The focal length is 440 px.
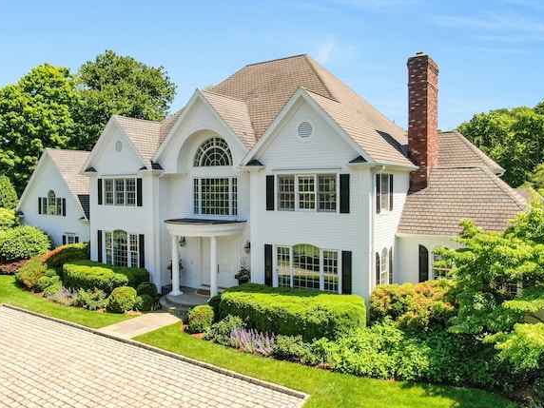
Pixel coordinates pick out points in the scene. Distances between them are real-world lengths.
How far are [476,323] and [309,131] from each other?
8.84 meters

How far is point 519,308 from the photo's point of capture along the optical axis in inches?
417

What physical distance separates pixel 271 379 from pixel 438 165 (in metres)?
13.7

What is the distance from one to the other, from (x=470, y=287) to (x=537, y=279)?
1739 mm

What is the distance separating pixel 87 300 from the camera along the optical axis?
65.7 feet

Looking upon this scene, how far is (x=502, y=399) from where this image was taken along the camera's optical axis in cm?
1115

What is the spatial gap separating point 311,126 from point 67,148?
104 ft

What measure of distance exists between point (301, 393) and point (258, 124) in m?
12.7

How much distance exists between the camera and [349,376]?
12.8 m

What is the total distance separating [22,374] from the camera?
1336 centimetres

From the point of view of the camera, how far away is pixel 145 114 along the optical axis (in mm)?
41910

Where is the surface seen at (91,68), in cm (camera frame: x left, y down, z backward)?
(1822, -1375, -4354)

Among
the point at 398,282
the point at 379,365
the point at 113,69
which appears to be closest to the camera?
the point at 379,365

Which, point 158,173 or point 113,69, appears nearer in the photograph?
point 158,173

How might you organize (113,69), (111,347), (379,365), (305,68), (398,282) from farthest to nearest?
1. (113,69)
2. (305,68)
3. (398,282)
4. (111,347)
5. (379,365)

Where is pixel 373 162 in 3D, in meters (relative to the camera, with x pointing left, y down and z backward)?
(-3.57, -1.48, -15.41)

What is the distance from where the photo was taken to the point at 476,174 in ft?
62.3

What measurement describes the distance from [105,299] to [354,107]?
49.0 feet

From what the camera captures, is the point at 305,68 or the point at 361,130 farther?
the point at 305,68

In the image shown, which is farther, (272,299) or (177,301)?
(177,301)

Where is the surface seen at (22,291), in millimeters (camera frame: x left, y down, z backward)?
(13199, 4621, -22937)

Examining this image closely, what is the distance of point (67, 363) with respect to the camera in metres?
14.1

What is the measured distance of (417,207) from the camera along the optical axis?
18.9 meters
